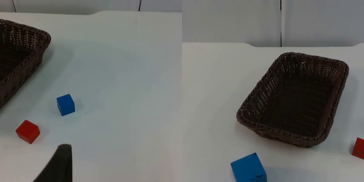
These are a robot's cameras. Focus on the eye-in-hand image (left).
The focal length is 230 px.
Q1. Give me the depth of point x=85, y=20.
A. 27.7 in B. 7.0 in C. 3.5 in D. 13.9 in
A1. A

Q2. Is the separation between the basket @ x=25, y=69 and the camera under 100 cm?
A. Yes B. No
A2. A

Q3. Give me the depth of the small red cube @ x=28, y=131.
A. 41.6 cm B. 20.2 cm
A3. A

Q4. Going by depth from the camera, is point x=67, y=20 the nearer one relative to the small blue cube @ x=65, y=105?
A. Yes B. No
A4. B

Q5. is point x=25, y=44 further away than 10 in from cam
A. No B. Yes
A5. B

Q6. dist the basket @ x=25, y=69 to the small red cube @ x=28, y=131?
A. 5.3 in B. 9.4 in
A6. A

